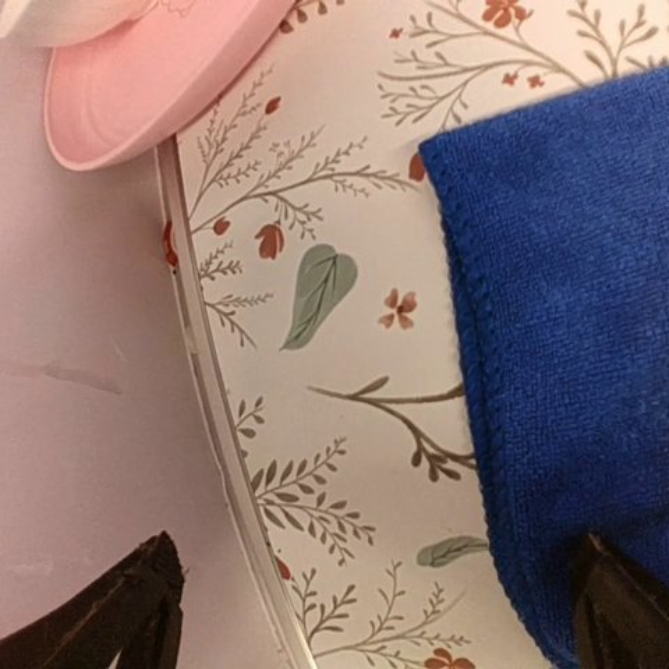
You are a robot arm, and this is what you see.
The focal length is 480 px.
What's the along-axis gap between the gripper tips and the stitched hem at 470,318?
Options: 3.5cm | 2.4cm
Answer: 3.5cm
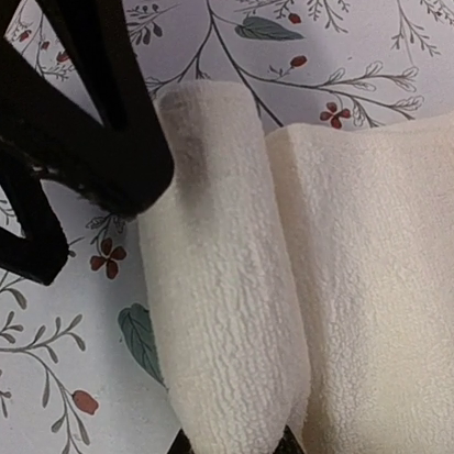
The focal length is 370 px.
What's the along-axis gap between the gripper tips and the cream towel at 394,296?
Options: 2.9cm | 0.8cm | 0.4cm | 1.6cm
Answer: 2.9cm
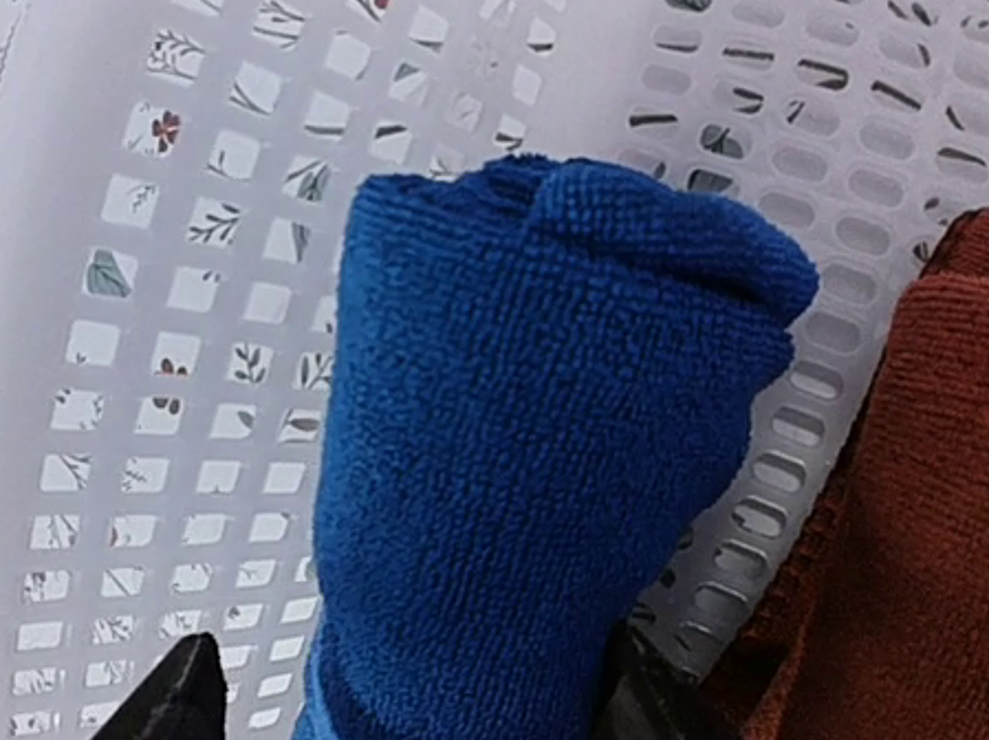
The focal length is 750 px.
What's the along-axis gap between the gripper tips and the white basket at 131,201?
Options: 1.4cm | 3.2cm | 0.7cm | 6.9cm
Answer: 3.2cm
